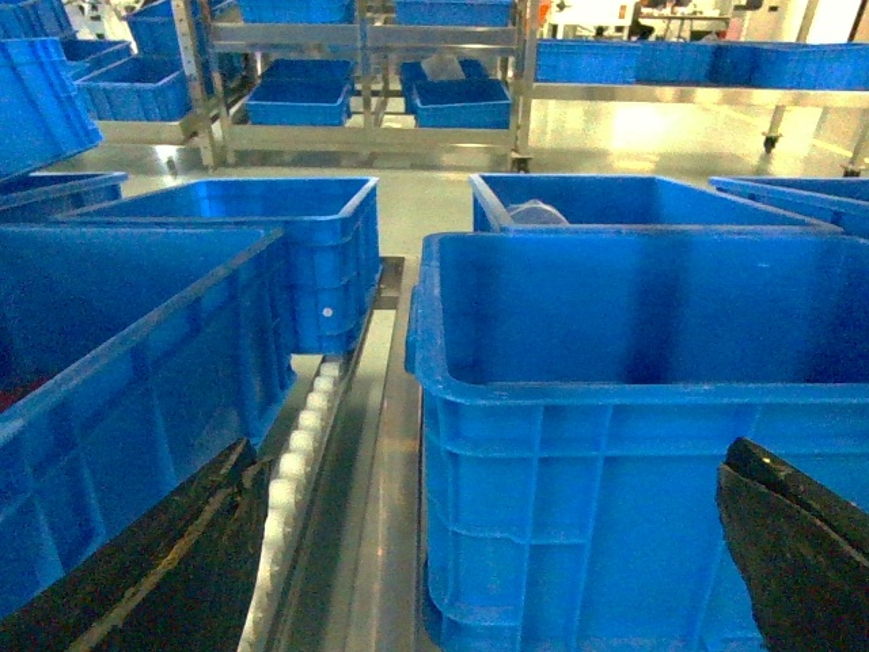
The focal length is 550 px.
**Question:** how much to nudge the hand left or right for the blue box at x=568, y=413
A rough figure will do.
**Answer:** right by 4 cm

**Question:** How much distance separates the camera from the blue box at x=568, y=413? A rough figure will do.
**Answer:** 23 cm

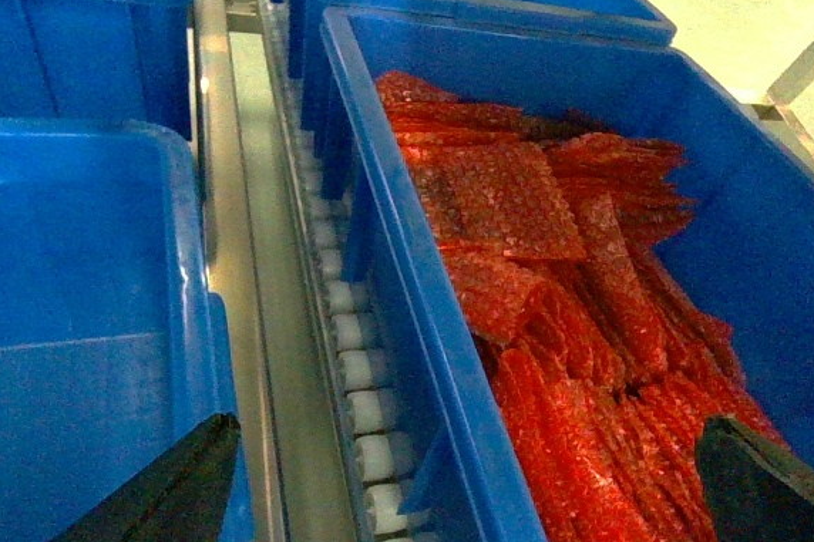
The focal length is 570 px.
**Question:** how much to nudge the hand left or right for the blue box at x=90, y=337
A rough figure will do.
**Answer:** left by 22 cm

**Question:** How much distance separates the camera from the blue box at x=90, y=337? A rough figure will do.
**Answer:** 36 cm

